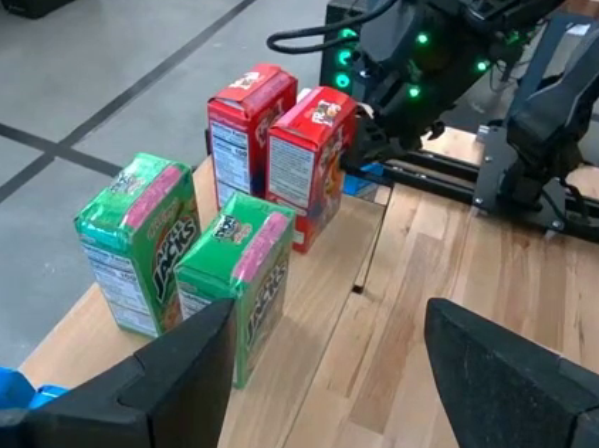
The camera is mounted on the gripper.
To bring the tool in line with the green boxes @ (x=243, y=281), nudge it left.
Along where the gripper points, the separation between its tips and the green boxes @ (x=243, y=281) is 0.125 m.
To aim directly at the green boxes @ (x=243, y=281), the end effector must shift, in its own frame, down.
